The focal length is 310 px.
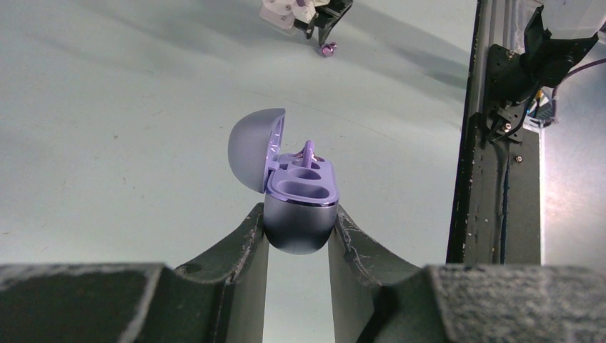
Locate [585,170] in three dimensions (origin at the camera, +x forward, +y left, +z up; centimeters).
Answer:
(51.8, -47.7, 0.2)

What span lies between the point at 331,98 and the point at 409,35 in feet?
0.719

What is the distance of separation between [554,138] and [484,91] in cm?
14.9

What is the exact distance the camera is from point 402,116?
48.1 cm

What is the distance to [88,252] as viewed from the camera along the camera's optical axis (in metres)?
0.327

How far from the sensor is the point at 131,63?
418mm

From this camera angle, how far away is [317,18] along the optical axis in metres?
0.377

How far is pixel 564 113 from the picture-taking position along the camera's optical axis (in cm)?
55.8

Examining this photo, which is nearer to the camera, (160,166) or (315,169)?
(315,169)

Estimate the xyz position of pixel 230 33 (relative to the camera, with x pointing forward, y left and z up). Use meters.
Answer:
(0.469, 0.115, 0.213)

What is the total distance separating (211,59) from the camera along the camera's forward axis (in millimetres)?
446

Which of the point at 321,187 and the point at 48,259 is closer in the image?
the point at 321,187

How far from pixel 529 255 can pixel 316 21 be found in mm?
434

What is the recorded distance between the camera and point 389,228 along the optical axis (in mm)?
409

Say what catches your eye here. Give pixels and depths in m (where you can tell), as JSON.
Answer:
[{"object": "black rail", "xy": [493, 143], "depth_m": 0.492}, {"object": "lavender charging case", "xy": [296, 193], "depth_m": 0.115}, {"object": "purple earbud", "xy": [308, 151]}]

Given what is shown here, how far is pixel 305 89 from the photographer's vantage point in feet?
1.511

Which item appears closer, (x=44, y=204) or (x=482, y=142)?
(x=44, y=204)

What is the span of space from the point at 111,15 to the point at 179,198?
297mm
